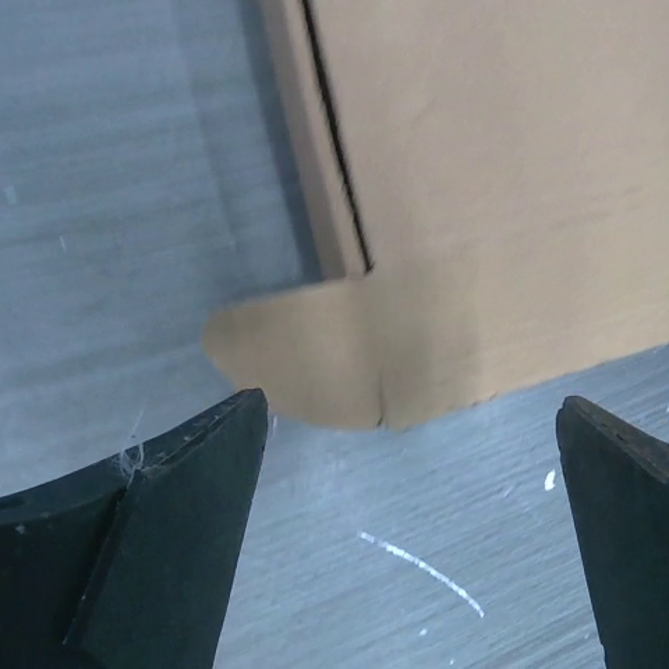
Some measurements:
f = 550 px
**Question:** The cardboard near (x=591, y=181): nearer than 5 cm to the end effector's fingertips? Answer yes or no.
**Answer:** No

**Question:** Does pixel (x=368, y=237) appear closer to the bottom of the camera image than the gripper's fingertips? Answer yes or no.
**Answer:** No

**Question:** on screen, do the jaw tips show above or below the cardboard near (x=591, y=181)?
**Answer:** Below

